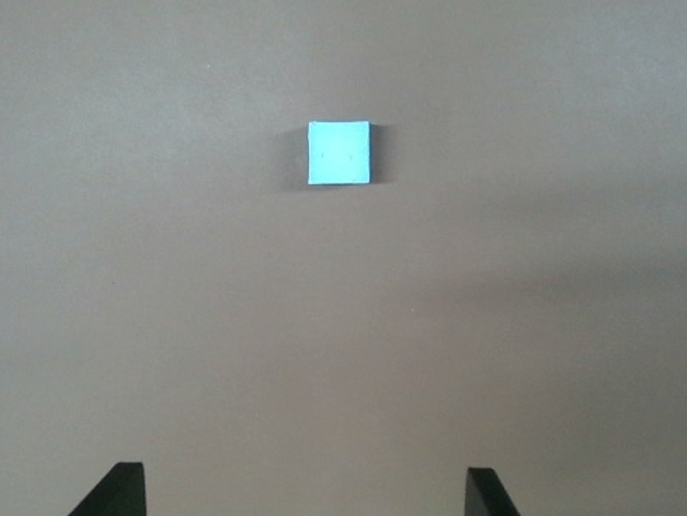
Question: Please report the distance between the lens and the blue block near column 337, row 145.
(A) 28.7 cm
(B) 15.5 cm
(C) 53.1 cm
(D) 8.4 cm
Answer: (C)

Question: open gripper how much for the blue block near column 337, row 145?
(A) 12.0 cm
(B) 5.9 cm
(C) 8.4 cm
(D) 4.1 cm
Answer: (B)

